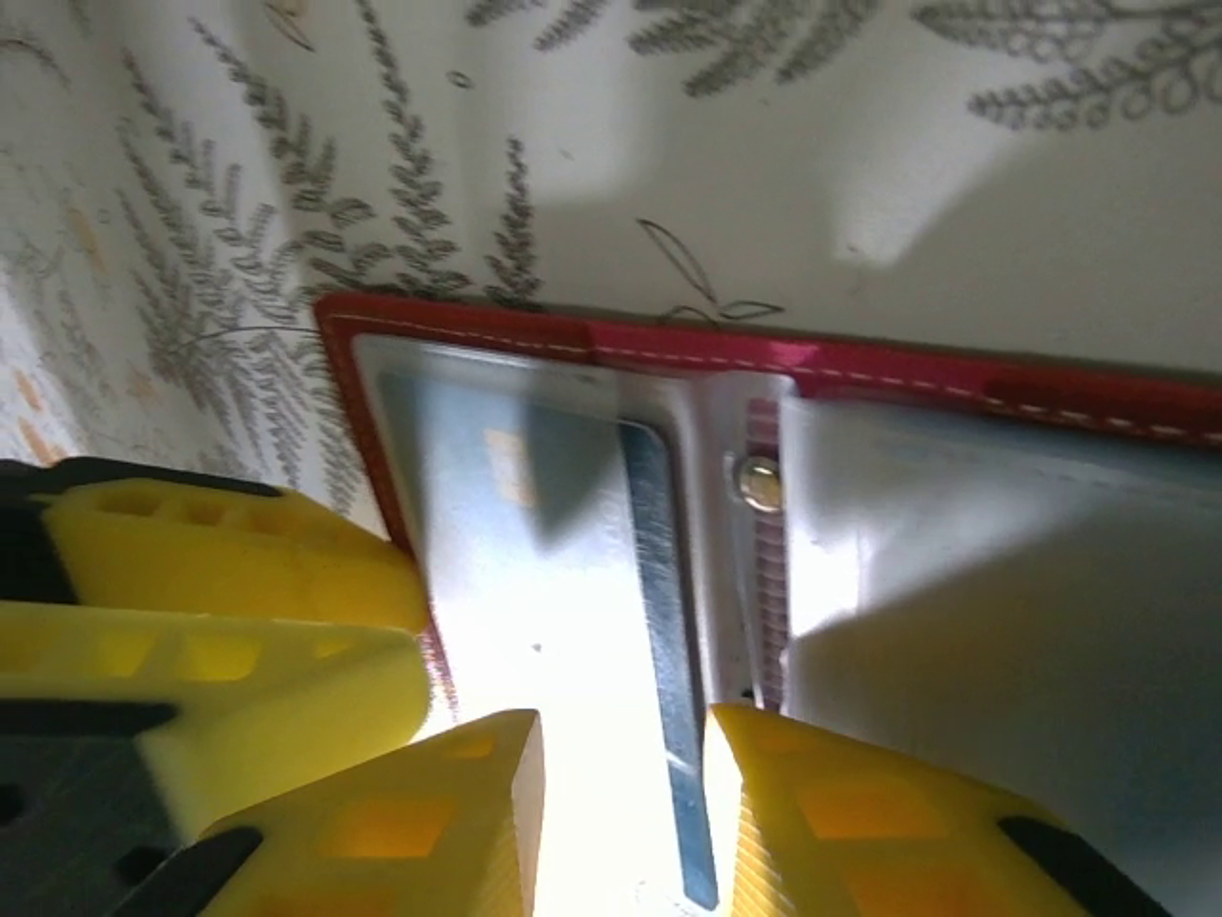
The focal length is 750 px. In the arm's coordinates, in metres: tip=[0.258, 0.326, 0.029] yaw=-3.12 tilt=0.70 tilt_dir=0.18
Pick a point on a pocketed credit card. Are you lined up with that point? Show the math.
Pocketed credit card: pixel (541, 507)
Spot straight below the gripper: (685, 680)
Gap right in the picture ≈ -0.024 m
Gap up in the picture ≈ 0.020 m
Picture right, in the arm's axes = (cos(yaw), sin(yaw)) = (cos(-3.12), sin(-3.12)) = (-1.000, -0.022)
Picture up, in the arm's axes = (-sin(yaw), cos(yaw)) = (0.022, -1.000)
Move = gap right * picture right + gap up * picture up = -0.024 * (-1.000, -0.022) + 0.020 * (0.022, -1.000) = (0.024, -0.019) m
New position = tip + move = (0.258, 0.326) + (0.024, -0.019) = (0.282, 0.307) m
Length of the move = sqrt(0.024^2 + (-0.019)^2) = 0.031 m
Lined up (within 0.02 m)? 0.031 >= 0.02, so no
